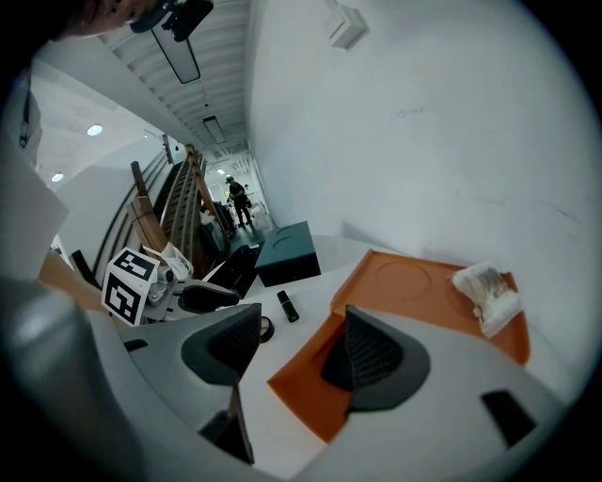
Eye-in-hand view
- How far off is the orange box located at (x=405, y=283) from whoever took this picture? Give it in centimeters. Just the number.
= 16.9
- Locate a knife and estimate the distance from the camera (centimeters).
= Not in frame.
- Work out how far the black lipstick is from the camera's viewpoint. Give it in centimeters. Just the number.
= 25.7
